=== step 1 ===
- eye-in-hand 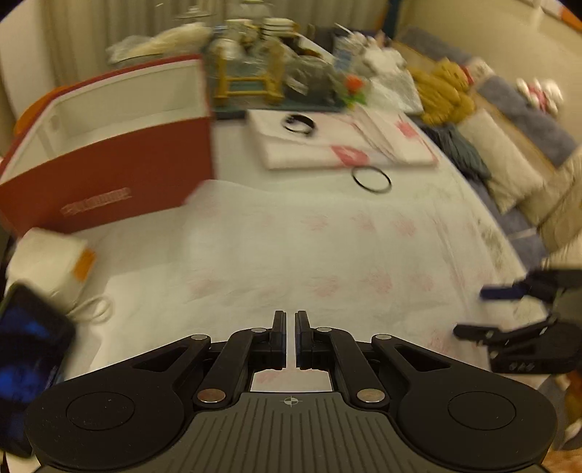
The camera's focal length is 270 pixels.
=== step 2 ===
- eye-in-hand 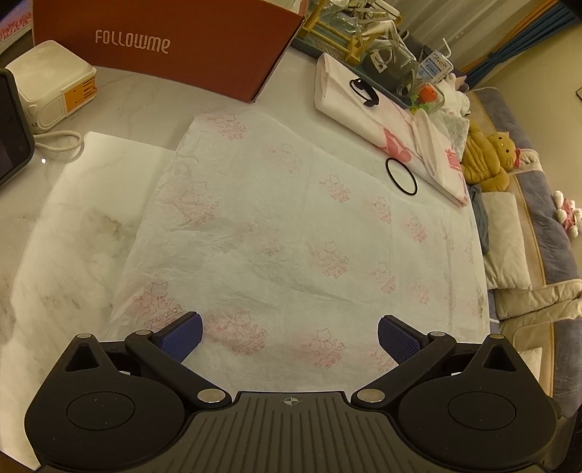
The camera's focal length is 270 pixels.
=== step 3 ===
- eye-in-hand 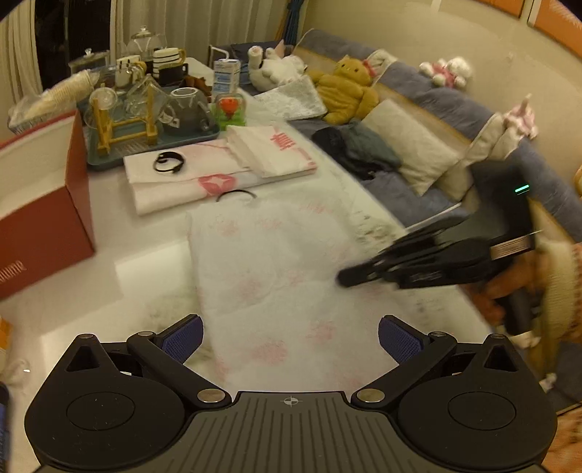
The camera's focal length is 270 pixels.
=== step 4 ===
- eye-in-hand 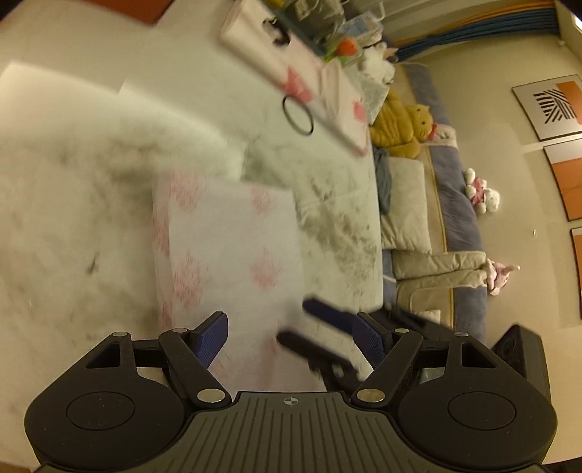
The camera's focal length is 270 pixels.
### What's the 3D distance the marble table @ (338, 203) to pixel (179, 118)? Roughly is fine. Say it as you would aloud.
twenty-one centimetres

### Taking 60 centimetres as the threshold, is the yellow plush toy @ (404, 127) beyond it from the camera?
yes

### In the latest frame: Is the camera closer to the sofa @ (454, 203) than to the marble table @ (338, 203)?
no

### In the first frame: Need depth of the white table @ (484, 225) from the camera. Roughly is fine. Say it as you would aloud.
forty-four centimetres

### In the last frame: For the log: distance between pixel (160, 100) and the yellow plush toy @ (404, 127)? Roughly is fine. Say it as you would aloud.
one hundred forty-five centimetres

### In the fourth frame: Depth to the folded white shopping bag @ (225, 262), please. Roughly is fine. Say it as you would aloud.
seventeen centimetres

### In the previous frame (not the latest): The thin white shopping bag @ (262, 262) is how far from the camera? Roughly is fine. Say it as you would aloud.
thirty centimetres

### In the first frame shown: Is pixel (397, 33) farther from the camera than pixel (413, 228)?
yes

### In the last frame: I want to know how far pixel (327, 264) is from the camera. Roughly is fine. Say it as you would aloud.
twenty-nine centimetres

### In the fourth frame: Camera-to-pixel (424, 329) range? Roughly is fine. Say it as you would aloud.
twenty centimetres

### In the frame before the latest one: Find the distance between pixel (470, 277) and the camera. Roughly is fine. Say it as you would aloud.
eighteen centimetres

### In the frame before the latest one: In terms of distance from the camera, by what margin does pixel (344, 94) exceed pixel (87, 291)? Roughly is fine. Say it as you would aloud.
one hundred five centimetres

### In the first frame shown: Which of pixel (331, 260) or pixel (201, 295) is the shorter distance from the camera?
pixel (201, 295)

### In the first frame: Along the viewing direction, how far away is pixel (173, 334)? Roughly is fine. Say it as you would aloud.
twenty-seven centimetres

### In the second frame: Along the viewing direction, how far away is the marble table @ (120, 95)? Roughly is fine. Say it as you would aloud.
seventeen centimetres

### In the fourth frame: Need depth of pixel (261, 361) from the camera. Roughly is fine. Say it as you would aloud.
nineteen centimetres

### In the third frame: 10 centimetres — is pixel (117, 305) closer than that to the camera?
no

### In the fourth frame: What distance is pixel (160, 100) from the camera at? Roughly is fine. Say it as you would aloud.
sixteen centimetres

